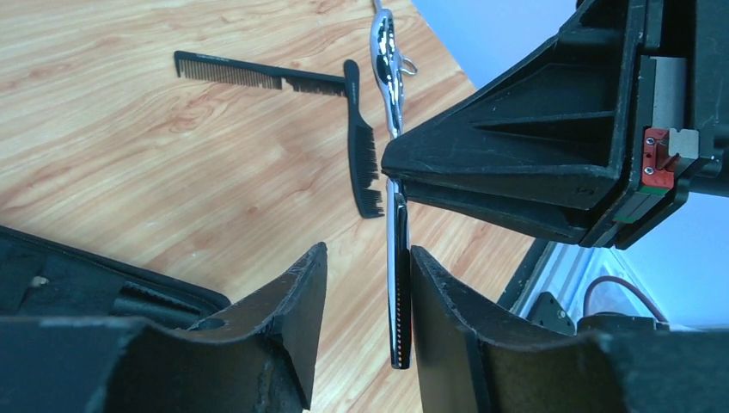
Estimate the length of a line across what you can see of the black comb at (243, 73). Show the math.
Physical size ≈ 17.8 cm
Opposite edges: (175, 63), (344, 88)
Apparent size = √((344 − 175)² + (88 − 63)²) = 171 px
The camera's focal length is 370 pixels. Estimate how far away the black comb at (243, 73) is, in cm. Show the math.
Depth = focal length × physical size / apparent size = 370 × 17.8 / 171 = 38.5 cm
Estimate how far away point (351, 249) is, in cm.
37.9
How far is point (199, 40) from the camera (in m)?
0.367
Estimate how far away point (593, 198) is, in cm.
11.6
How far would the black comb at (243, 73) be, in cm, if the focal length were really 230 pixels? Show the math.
Depth = focal length × physical size / apparent size = 230 × 17.8 / 171 = 23.9 cm
